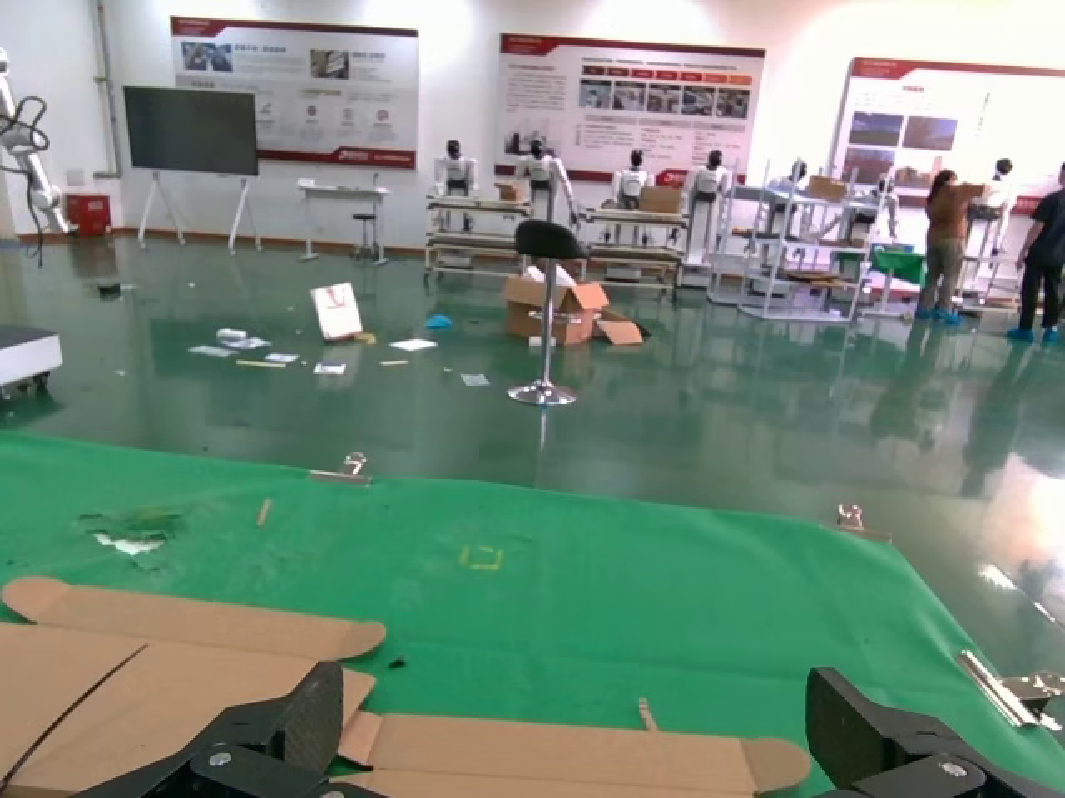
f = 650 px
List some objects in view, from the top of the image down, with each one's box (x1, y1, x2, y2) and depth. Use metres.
1. wall poster board: [171, 17, 419, 170]; 5.035 m
2. wall poster board: [494, 33, 765, 185]; 4.885 m
3. wall poster board: [832, 58, 1065, 211]; 4.501 m
4. black display screen: [125, 86, 258, 175]; 5.247 m
5. humanoid robot: [514, 138, 577, 226]; 4.932 m
6. humanoid robot: [434, 140, 478, 233]; 5.119 m
7. humanoid robot: [612, 148, 654, 209]; 5.013 m
8. humanoid robot: [682, 150, 731, 263]; 4.949 m
9. humanoid robot: [970, 158, 1017, 256]; 4.406 m
10. metal rack: [737, 165, 884, 323]; 4.957 m
11. small white desk: [296, 178, 389, 264]; 5.344 m
12. metal rack: [424, 195, 532, 279]; 5.234 m
13. red box: [67, 195, 111, 238]; 5.530 m
14. metal rack: [579, 208, 687, 291]; 5.139 m
15. open cardboard box: [504, 276, 609, 346]; 4.000 m
16. open cardboard box: [0, 577, 384, 798]; 0.464 m
17. flattened cardboard box: [339, 712, 810, 798]; 0.406 m

